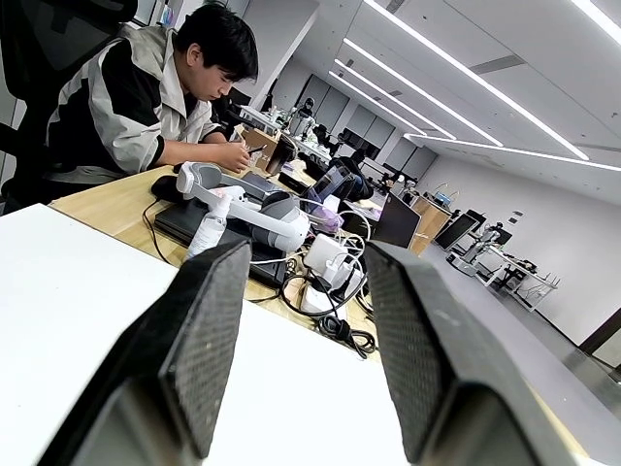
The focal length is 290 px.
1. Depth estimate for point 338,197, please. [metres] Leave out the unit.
1.219
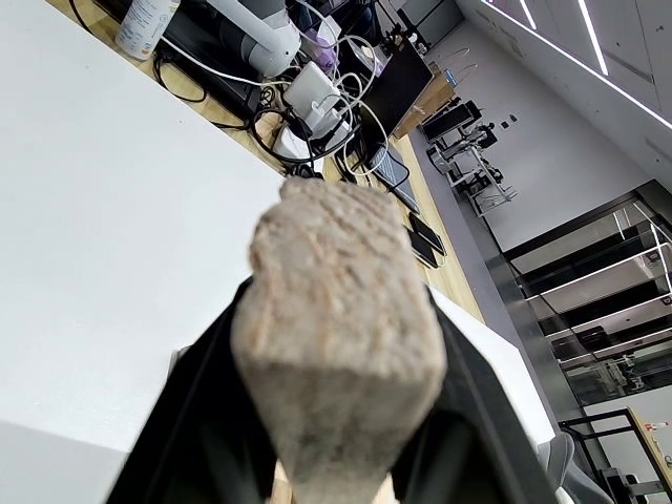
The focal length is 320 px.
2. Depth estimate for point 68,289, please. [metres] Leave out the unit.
0.212
